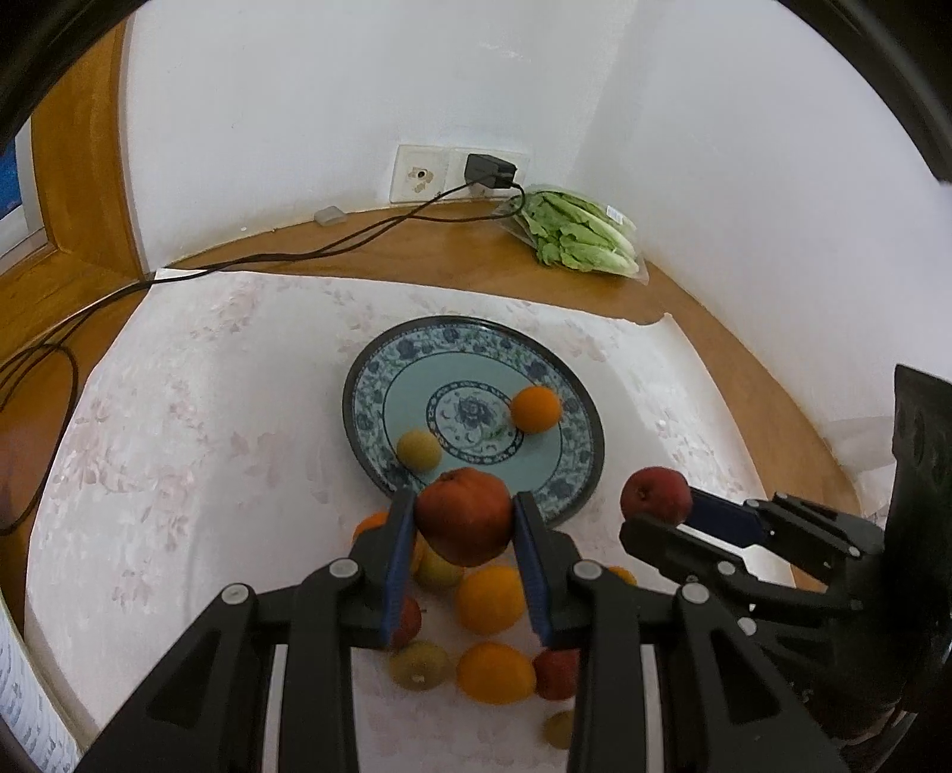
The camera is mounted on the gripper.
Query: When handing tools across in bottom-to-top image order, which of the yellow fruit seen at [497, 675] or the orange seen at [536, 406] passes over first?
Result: the yellow fruit
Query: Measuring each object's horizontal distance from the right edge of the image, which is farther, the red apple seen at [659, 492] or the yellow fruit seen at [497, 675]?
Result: the yellow fruit
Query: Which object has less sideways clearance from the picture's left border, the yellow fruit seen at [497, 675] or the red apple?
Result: the yellow fruit
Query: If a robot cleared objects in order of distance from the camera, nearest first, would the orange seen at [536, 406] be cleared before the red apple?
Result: no
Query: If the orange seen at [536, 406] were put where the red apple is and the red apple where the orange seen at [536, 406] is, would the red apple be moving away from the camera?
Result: yes
